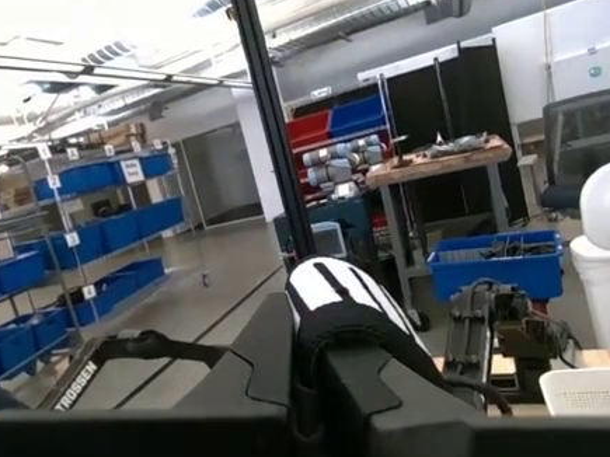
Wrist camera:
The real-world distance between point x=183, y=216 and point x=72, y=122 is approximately 5.2 feet.
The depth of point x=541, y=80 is 15.3 feet.
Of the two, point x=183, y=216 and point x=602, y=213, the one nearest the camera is point x=602, y=213.
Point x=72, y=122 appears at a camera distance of 14.7 feet.
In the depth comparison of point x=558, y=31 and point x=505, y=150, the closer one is point x=505, y=150.
